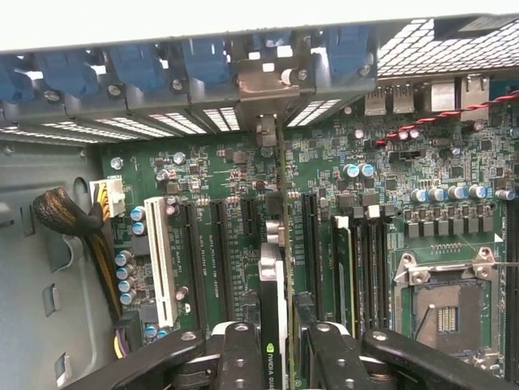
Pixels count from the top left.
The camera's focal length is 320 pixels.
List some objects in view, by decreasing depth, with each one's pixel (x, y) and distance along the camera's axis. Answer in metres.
1. green motherboard: [402, 236]; 0.225 m
2. red twisted wire: [382, 142]; 0.199 m
3. black cable bundle: [53, 209]; 0.149 m

